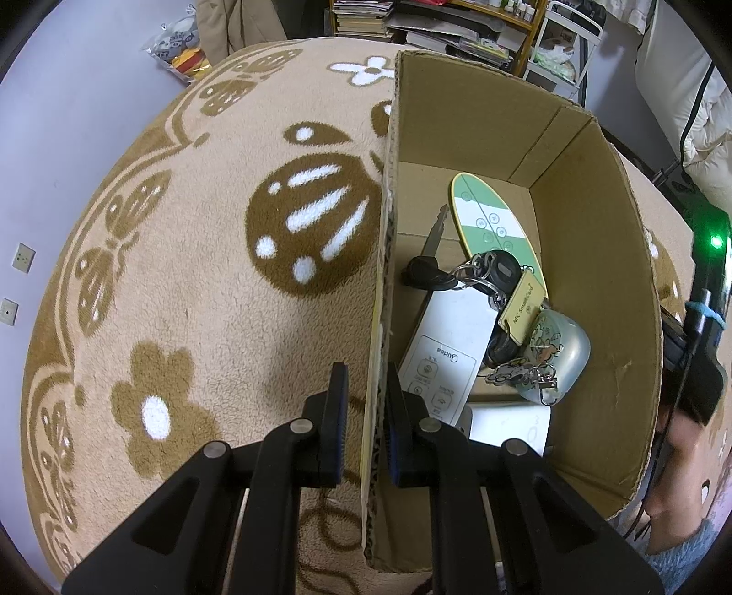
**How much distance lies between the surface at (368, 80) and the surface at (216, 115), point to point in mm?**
I'd say 186 mm.

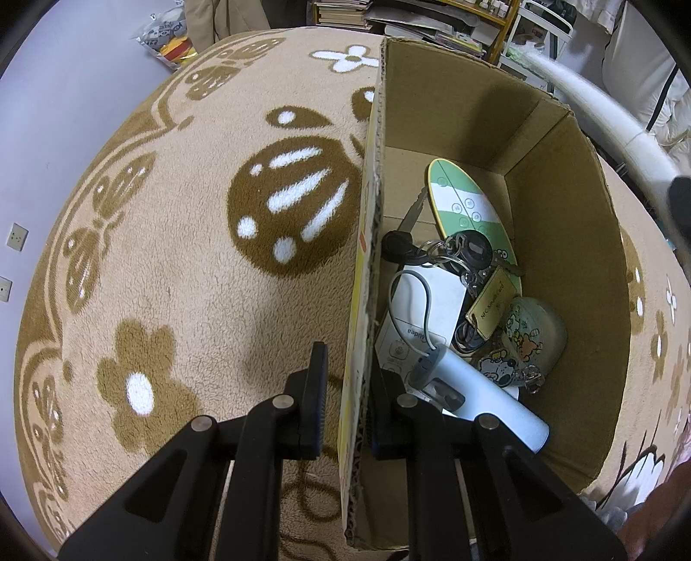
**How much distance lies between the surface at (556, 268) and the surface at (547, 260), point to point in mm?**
I'd say 11 mm.

